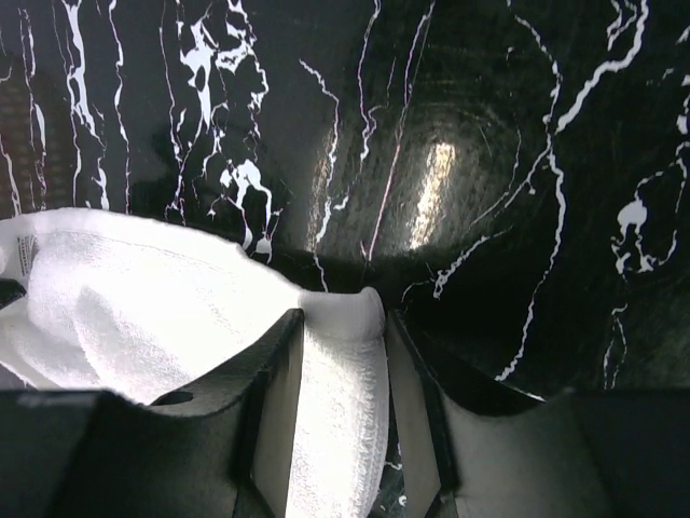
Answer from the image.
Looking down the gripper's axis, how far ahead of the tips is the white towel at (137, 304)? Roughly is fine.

Approx. 2 inches.

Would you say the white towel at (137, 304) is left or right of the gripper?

Left for the white towel at (137, 304).

